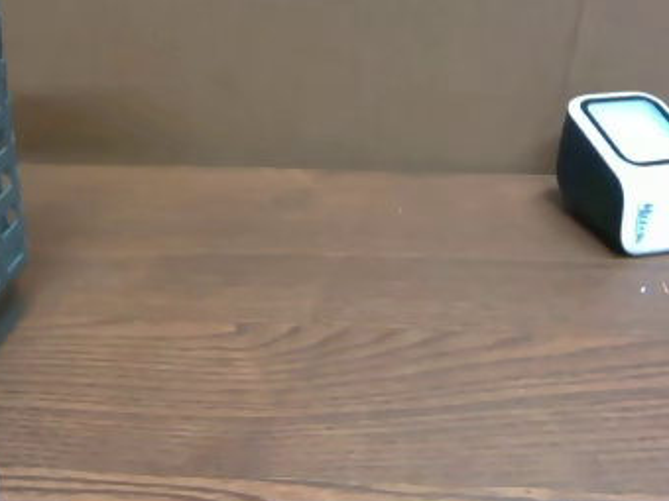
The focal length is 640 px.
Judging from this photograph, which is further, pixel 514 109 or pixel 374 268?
pixel 514 109

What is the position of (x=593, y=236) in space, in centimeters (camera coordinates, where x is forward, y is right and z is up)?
(50.5, 20.4, 1.1)

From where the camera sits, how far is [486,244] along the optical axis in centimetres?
49.6

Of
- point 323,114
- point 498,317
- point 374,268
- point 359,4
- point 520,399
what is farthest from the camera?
point 323,114

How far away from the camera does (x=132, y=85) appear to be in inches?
24.13

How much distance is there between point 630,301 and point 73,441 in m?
0.353

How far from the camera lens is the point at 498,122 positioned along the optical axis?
1.981 feet

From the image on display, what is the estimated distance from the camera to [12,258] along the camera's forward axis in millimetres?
376

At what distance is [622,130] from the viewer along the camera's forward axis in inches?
19.36

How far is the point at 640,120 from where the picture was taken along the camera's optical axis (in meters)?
0.503

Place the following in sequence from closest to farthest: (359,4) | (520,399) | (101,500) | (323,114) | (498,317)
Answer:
(101,500), (520,399), (498,317), (359,4), (323,114)

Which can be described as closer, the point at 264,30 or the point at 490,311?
the point at 490,311

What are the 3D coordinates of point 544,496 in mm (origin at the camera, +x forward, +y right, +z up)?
(293, 96, -113)

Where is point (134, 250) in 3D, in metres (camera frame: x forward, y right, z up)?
(0.487, -0.153, 0.000)

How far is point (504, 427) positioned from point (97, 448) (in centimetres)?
20.7

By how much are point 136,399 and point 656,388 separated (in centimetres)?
28.7

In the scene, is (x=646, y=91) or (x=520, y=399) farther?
(x=646, y=91)

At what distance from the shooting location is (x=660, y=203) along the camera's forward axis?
463 mm

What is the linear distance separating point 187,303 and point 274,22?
0.284 metres

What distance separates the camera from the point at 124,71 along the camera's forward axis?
0.607 metres

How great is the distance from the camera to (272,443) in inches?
12.59

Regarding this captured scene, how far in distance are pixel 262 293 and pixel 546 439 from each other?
0.204m

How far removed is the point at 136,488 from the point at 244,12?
1.396 ft
